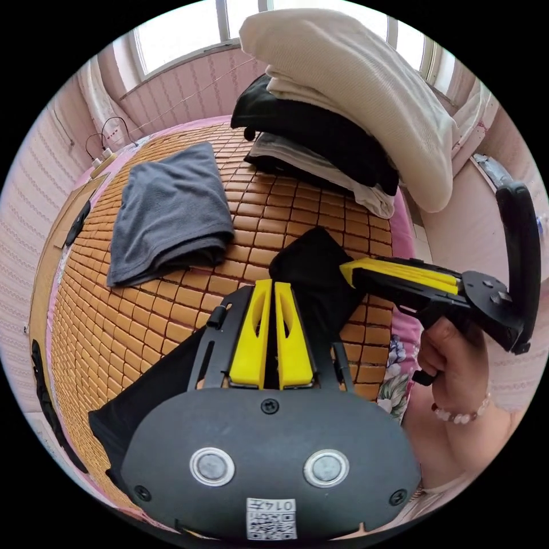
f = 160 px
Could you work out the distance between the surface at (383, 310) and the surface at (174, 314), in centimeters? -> 33.3
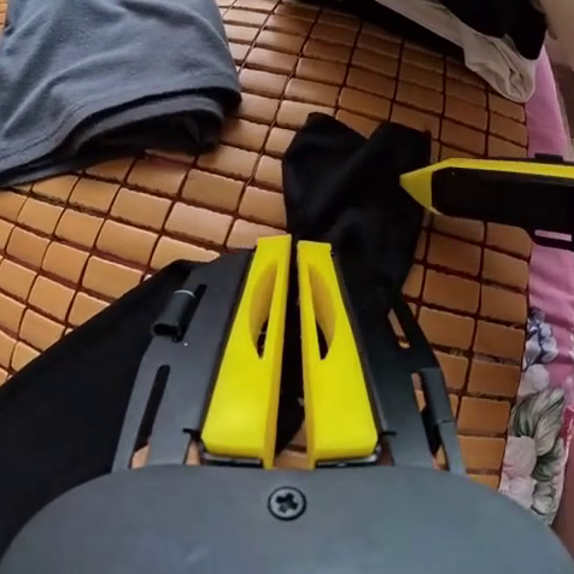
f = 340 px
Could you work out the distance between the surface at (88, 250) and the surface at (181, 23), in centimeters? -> 22.8
